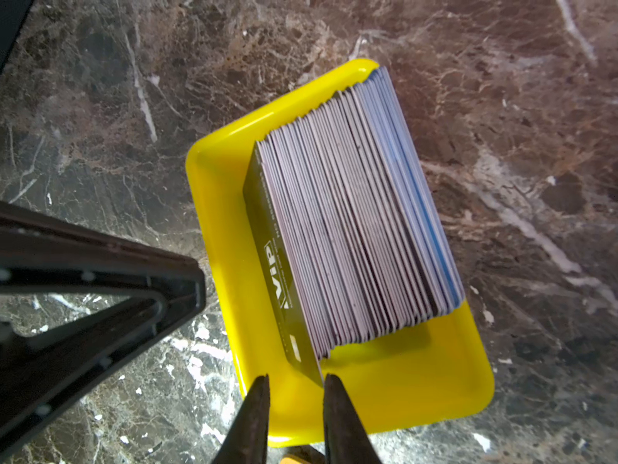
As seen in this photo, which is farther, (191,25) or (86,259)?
(191,25)

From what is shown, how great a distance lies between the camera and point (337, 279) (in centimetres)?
9.8

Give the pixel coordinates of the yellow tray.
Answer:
(407, 386)

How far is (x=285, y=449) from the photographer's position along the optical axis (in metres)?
0.143

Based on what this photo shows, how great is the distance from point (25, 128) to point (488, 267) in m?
0.353

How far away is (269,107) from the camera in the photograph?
0.117m

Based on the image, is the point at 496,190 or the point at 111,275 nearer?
the point at 111,275

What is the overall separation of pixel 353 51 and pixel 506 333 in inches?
6.22

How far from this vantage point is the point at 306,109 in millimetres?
117

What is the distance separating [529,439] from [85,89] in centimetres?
34.6

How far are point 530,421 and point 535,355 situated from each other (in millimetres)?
28

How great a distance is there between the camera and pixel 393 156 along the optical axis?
0.321 ft

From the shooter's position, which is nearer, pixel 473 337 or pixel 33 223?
pixel 33 223

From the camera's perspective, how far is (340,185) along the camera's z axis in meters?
0.100

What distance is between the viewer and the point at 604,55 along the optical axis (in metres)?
0.127

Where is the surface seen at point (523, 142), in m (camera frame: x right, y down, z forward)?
(0.101, -0.040, 0.131)

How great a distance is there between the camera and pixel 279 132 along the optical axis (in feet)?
0.357

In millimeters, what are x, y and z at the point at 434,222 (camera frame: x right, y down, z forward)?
(43, -3, 93)
